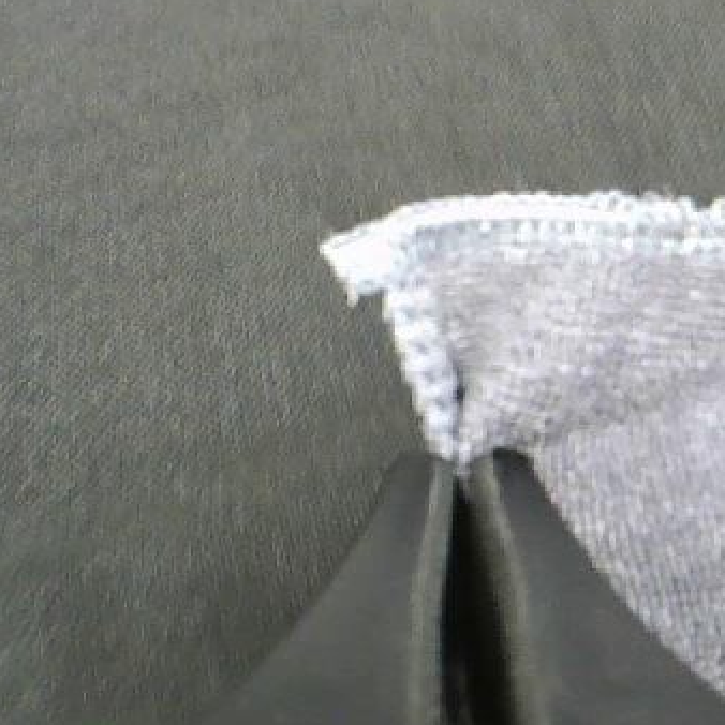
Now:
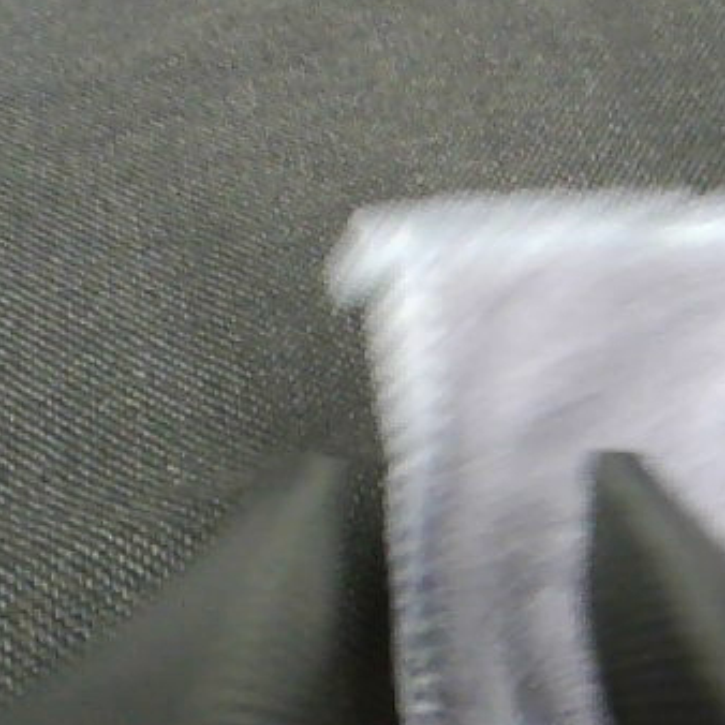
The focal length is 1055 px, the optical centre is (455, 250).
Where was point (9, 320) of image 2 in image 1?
[35, 355]
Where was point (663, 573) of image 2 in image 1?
on the gripper
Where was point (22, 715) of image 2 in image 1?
on the gripper
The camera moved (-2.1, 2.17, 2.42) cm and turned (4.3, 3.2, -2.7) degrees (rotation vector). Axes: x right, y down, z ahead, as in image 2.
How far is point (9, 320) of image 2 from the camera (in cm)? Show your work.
Match in image 1: (35, 355)
Lens distortion: small
Corrected for the turn = (35, 355) rotated by (-4.3, -3.2, 2.7) degrees = (-46, 417)
Parallax in y = 417 − 320 = 97 px
Pixels from centre = 417 − 250 = 167 px
Depth = (focal length × move down − pixels from centre × move ahead) ÷ parallax = (1055 × 2.17 − 167 × 2.42) ÷ 97 = (2289.35 − 404.14) ÷ 97 = 1885.21 ÷ 97 = 19.4 cm
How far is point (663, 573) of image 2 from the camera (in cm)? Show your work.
Match in image 1: it moves with the camera, so can't triangulate
Depth by eye ≈ 10.0 cm
